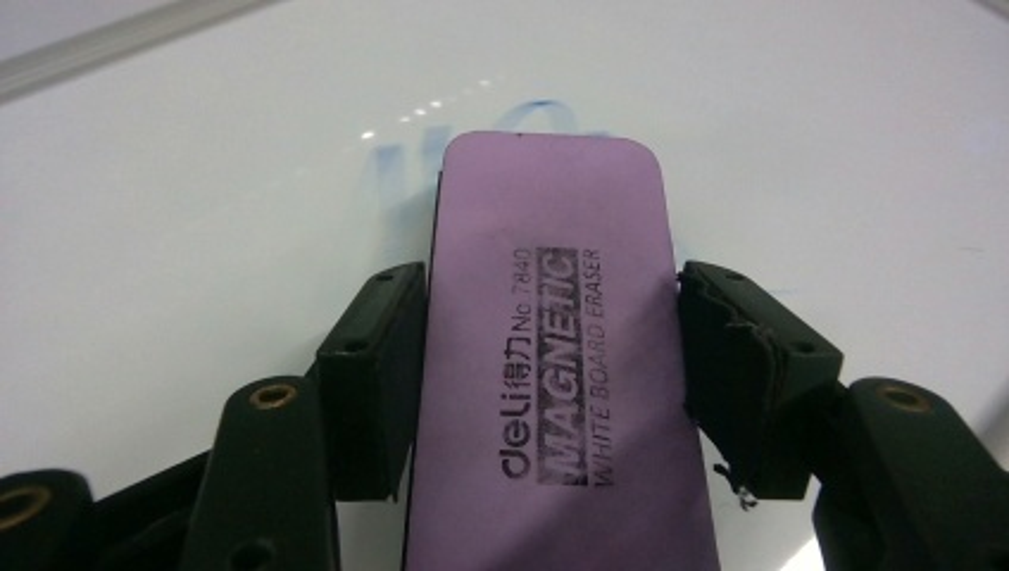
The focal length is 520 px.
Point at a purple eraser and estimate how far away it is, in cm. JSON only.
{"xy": [558, 467], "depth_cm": 7.8}
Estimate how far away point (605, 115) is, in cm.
16.6
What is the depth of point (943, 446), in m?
0.056
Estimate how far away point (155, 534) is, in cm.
5.9
